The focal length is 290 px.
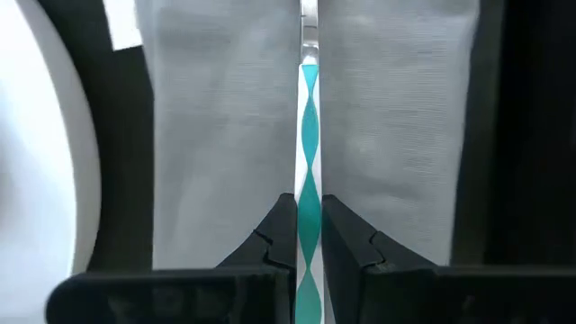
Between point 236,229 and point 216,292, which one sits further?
point 236,229

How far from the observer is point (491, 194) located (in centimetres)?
12.6

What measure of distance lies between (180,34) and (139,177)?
2.99 inches

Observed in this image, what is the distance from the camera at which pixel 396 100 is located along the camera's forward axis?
0.123 m

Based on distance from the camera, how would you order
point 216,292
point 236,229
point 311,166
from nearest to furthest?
1. point 216,292
2. point 311,166
3. point 236,229

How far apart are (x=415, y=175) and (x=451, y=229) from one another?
0.033m

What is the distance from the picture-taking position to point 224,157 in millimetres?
143

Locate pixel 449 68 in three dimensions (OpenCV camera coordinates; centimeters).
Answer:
(6.6, -3.8, 11.7)

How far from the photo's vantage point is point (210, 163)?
0.146m

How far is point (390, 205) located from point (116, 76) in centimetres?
14.7

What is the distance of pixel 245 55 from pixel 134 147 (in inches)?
2.99

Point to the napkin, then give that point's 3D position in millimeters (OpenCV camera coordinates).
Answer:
[216, 135], at (-34, -13, 142)

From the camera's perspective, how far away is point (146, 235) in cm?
16.1

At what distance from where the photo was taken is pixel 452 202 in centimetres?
12.8

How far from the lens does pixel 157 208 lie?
15.4 centimetres

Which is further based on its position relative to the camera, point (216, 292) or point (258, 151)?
point (258, 151)

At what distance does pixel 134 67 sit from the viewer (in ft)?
0.474

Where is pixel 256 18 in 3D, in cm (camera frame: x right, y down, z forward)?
(-1.3, -6.3, 12.7)
